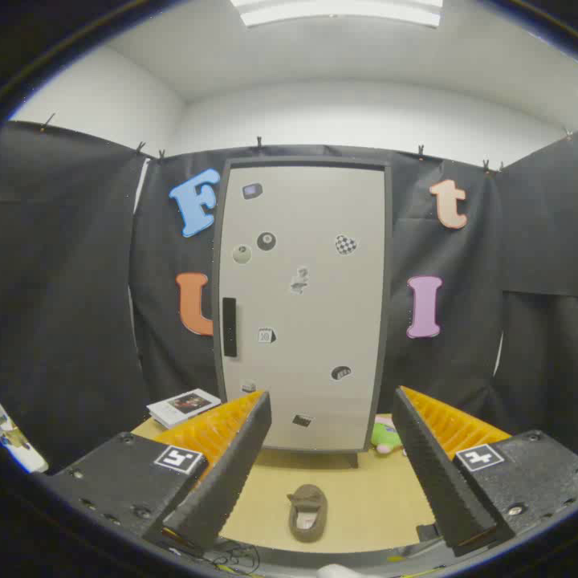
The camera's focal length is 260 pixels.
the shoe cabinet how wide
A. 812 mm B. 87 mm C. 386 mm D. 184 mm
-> C. 386 mm
